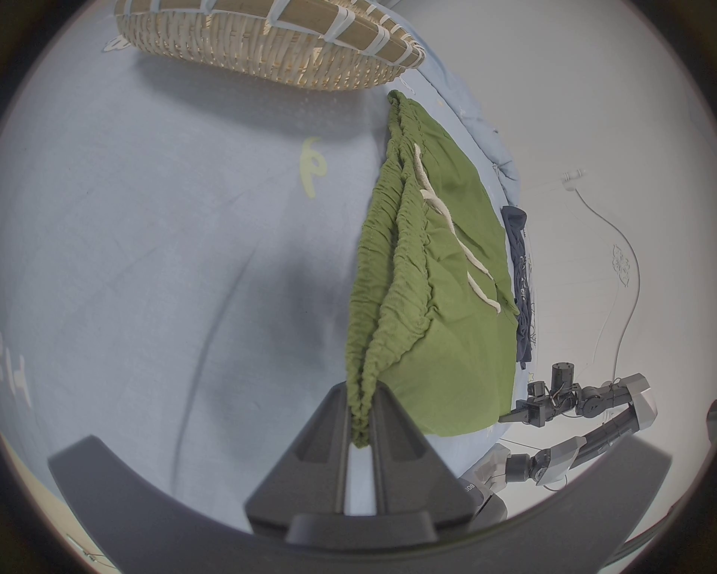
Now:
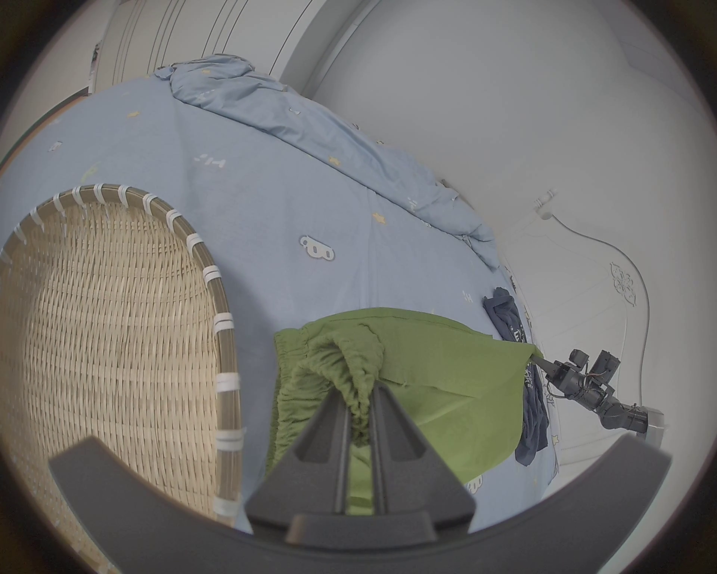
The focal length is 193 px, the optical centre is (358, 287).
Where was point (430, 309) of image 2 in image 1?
hidden
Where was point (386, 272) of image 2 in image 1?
[443, 125]
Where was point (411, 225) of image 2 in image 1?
[459, 123]
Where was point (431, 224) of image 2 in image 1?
[472, 136]
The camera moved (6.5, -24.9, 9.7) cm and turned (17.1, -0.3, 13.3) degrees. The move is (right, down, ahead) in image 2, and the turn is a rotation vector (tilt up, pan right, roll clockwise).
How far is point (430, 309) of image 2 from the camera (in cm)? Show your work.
Same point in image 1: hidden, so can't triangulate
Estimated depth: about 34.0 cm
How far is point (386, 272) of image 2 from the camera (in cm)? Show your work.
Same point in image 1: (443, 125)
Lens distortion: too large to triangulate
Estimated depth: about 31.8 cm
